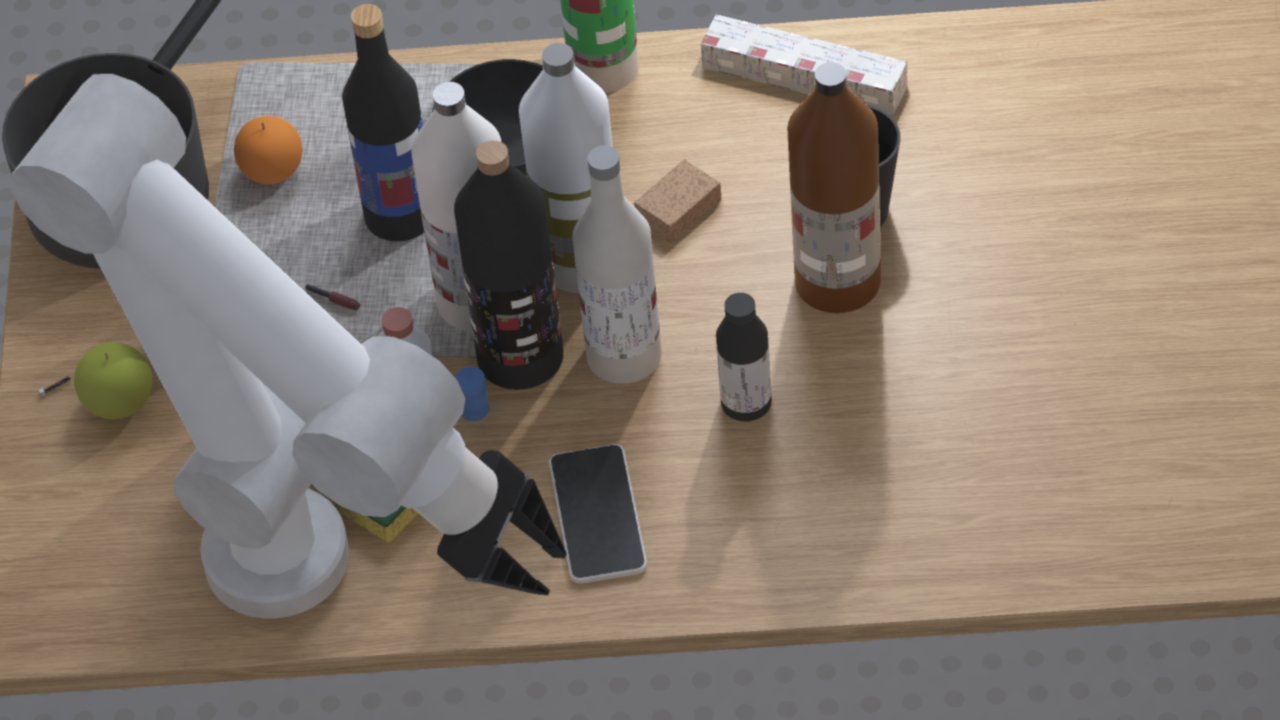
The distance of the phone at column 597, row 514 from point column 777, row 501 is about 18 cm.
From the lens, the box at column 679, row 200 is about 401 cm away.
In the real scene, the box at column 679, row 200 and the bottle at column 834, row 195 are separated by 26 cm, point to point.
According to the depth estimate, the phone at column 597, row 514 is 379 cm from the camera.
